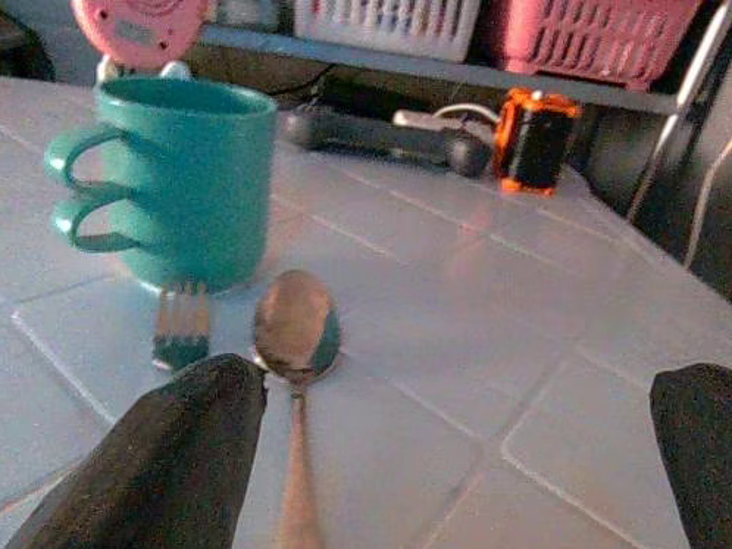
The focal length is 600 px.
Which side of the photo is the mug on, left or right? -> left
If this photo were flipped top-to-bottom, on which side would the mug appear, right or left? -> left
